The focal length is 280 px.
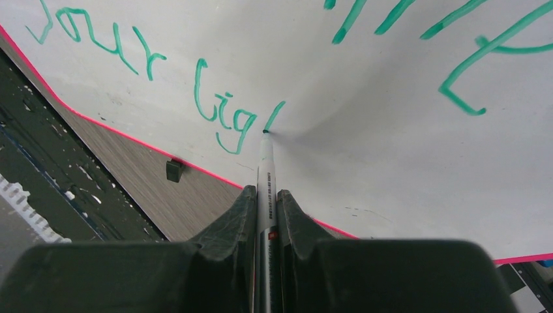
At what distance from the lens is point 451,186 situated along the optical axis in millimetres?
165

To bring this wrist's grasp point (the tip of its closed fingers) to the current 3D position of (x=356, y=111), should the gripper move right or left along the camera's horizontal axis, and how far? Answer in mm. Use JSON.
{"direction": "right", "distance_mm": 45}

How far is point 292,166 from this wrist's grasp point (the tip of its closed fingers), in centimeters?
6.9

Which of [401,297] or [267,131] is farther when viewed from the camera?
[267,131]

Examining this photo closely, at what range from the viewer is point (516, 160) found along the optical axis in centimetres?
13.1

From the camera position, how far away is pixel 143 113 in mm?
231

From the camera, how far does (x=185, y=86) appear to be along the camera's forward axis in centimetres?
17.9

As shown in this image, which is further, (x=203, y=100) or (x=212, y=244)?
(x=203, y=100)

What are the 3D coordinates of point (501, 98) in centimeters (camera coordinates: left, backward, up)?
(-8.9, -10.8, 2.4)

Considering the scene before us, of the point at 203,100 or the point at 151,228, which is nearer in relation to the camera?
the point at 203,100

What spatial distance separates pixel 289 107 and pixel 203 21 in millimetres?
62

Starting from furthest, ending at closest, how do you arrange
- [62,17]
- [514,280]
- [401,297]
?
[514,280], [62,17], [401,297]

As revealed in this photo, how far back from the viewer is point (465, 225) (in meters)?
0.20

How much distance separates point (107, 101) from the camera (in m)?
0.24

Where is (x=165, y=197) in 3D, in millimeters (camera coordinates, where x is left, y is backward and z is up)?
(125, -328, -44)

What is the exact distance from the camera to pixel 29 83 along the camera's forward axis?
311mm

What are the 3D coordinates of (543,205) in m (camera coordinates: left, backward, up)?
(-0.145, -0.150, -0.025)

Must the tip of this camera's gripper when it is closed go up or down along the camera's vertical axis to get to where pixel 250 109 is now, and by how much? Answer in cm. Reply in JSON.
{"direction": "up", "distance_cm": 4.9}

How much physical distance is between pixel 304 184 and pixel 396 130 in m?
0.10

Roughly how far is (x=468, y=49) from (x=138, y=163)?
318 mm

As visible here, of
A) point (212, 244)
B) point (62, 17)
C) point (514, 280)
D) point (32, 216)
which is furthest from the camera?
point (32, 216)

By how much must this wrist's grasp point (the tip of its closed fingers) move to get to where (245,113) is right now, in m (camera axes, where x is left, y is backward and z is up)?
(0.015, -0.030, 0.048)

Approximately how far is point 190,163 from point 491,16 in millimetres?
256

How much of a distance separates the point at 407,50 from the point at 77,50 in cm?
20.4

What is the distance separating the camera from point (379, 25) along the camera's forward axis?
103 mm

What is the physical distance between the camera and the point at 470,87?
0.11 metres

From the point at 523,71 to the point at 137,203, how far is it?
0.35 meters
